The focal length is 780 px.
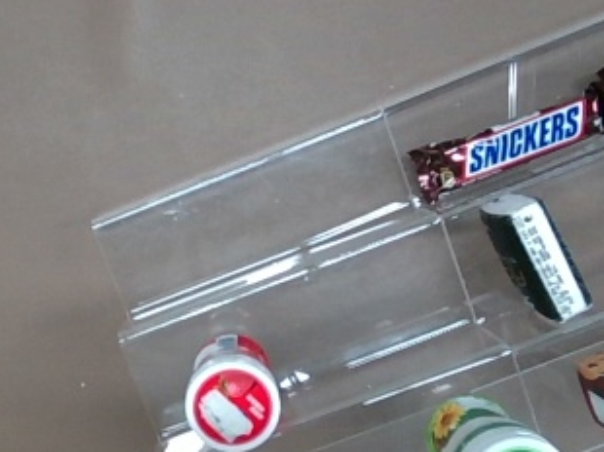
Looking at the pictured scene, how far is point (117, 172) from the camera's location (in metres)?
0.568

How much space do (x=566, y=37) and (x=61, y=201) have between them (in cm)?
38.2

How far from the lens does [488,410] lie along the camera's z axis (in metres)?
0.389

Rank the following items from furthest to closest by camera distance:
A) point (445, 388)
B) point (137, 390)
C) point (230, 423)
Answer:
1. point (137, 390)
2. point (445, 388)
3. point (230, 423)

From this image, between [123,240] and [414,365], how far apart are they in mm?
237

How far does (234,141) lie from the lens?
57.3 centimetres

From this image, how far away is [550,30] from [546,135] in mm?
117

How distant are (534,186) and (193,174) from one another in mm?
246

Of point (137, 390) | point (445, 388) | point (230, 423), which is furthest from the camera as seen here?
point (137, 390)

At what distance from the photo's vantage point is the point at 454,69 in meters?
0.583

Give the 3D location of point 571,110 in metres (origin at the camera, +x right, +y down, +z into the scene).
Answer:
(0.164, -0.070, 0.509)

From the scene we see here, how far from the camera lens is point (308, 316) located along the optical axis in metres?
0.585

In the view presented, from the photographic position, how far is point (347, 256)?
57.9cm

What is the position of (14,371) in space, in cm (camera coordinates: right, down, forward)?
(-22.2, 11.2, 57.2)

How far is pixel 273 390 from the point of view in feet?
1.303

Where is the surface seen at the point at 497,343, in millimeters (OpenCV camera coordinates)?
(132, 81, 543)

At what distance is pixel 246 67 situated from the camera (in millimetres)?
572

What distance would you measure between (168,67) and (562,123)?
10.55 inches

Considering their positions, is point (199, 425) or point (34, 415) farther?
point (34, 415)

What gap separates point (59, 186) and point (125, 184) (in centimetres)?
5.0

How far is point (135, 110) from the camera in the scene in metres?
0.567

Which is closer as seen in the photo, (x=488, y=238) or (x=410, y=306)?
(x=488, y=238)

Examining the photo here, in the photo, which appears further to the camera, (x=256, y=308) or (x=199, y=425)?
(x=256, y=308)
